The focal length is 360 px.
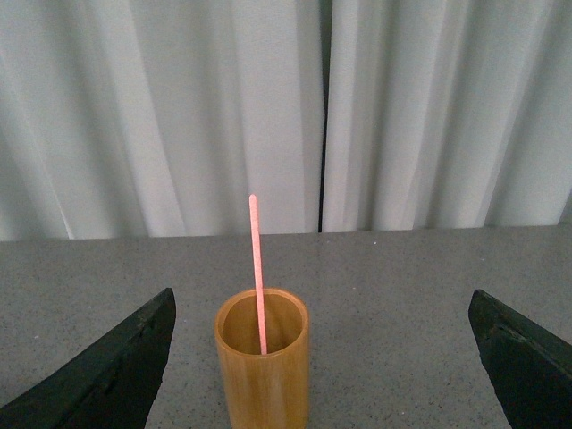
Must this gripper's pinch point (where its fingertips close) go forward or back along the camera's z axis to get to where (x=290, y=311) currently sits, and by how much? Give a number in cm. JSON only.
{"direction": "forward", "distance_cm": 22.5}

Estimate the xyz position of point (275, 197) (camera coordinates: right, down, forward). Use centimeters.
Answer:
(-1.9, -3.7, 63.0)

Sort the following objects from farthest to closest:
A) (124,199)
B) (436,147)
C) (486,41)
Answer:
(124,199)
(436,147)
(486,41)

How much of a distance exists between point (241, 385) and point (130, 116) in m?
0.45

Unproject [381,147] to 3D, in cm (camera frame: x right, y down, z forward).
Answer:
(16.4, -12.4, 61.9)

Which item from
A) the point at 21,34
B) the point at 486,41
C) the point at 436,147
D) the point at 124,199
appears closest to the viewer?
the point at 21,34

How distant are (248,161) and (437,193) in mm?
370

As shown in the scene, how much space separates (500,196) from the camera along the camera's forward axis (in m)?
0.68

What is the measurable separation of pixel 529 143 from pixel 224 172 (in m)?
0.54

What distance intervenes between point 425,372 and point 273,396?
0.666 feet

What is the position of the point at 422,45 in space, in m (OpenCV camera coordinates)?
(0.195, -0.250, 0.507)

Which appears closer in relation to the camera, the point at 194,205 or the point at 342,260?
the point at 342,260

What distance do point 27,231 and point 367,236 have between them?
0.65 meters

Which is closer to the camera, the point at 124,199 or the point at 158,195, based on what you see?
the point at 158,195

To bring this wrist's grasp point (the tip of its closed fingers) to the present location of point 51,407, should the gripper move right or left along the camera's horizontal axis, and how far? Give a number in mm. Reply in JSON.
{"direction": "left", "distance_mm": 47}

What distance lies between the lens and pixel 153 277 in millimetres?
560

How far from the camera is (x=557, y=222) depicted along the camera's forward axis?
0.68 metres

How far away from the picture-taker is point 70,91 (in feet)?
1.77

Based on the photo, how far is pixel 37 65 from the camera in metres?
0.51

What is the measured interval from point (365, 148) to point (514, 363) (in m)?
0.56

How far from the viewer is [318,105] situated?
56.1 centimetres

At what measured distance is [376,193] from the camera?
2.170ft

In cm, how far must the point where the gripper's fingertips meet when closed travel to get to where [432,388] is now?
35.5

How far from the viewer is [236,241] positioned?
64.9 cm

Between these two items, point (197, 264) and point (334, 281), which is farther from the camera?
point (197, 264)

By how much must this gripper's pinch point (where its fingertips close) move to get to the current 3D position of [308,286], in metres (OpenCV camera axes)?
(0.025, 0.078, 0.433)

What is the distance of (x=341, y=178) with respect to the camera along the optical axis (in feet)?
2.00
